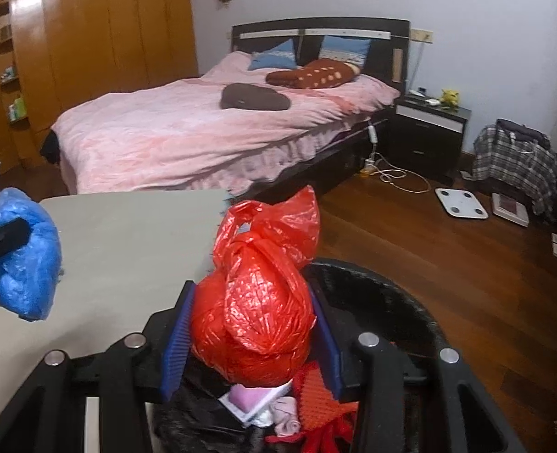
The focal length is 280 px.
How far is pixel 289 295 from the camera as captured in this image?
0.10 m

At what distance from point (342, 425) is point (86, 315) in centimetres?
38.5

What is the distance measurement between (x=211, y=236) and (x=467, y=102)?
2.01 metres

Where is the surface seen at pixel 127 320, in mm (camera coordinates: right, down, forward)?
(-202, 130, 329)

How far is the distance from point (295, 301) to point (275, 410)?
353mm

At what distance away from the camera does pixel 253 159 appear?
1.06m

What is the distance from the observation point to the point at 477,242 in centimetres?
117.5

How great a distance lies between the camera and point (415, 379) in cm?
6.6

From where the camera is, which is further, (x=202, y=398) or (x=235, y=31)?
(x=235, y=31)

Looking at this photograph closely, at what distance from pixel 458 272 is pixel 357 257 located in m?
0.47

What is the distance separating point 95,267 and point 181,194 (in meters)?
0.26

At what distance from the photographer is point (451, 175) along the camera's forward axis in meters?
1.56

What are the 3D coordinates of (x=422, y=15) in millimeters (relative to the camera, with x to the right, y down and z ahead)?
(1090, -1474, 1406)

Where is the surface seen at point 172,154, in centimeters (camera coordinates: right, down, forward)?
(-33.7, -22.9, 84.1)

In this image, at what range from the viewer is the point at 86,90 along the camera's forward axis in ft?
7.83

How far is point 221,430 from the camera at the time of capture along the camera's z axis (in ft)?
0.81

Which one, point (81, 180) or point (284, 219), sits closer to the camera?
point (284, 219)

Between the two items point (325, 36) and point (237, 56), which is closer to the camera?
point (325, 36)

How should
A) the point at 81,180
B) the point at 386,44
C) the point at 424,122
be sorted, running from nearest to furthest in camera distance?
1. the point at 81,180
2. the point at 424,122
3. the point at 386,44

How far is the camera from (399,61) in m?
1.68

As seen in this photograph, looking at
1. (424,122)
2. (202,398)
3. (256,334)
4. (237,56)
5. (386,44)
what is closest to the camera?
(256,334)

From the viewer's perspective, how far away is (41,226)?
14.1cm

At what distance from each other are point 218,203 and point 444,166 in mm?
1606
